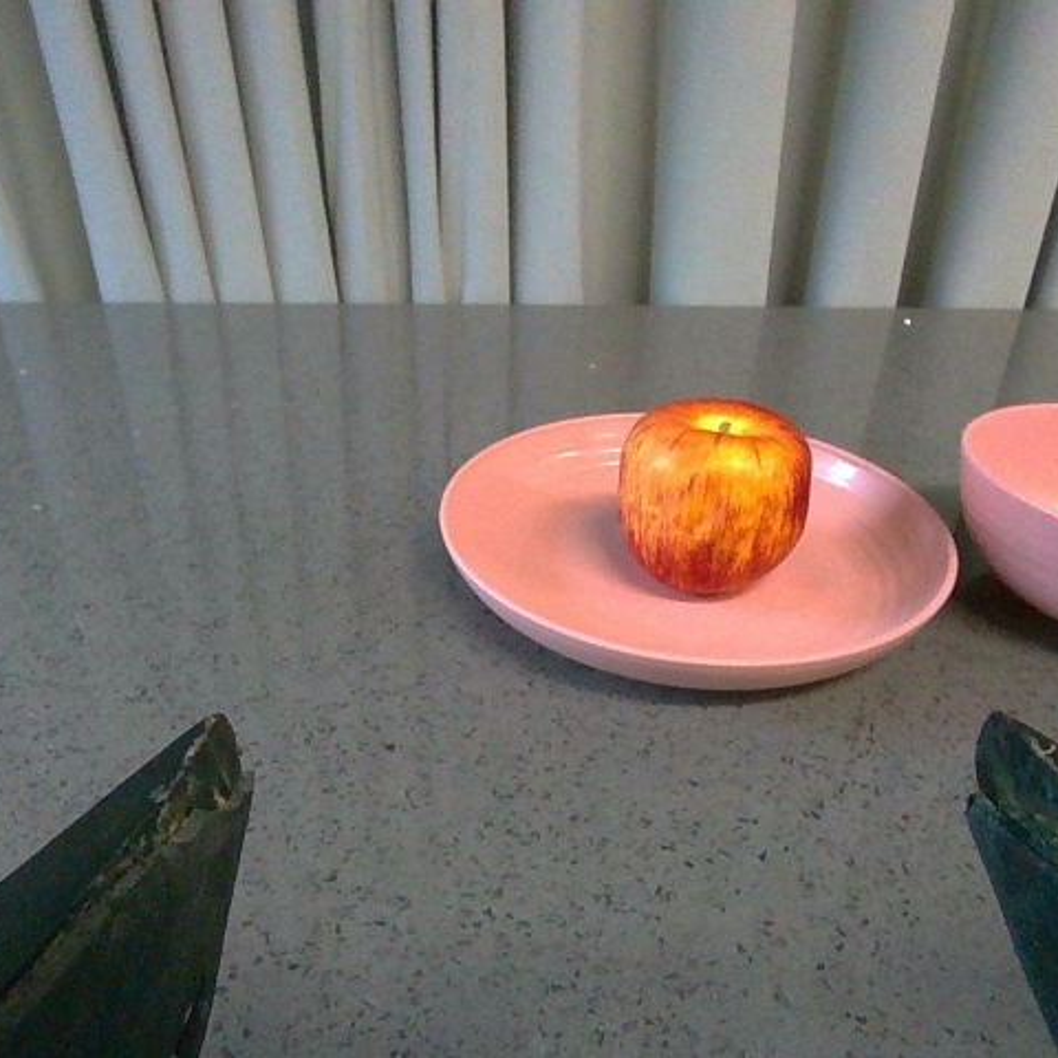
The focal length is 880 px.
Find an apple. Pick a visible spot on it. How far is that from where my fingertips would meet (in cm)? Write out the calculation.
Where the fingertips would meet: pixel (589, 727), depth ≈ 10.2 cm
Apple: pixel (715, 494), depth ≈ 29.1 cm
Ahead = object depth − fingertip depth = 29.1 − 10.2 = 18.9 cm
Right of the fingertips ≈ 5.8 cm
Down from the fingertips ≈ -3.7 cm
Distance = √(ahead² + right² + down²) = √(18.9² + 5.8² + (-3.7)²) = 20.1 cm
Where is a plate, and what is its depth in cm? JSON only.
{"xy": [536, 554], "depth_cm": 35.5}
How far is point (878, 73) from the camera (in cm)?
62.0
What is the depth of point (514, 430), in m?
0.49
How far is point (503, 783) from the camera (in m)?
0.25
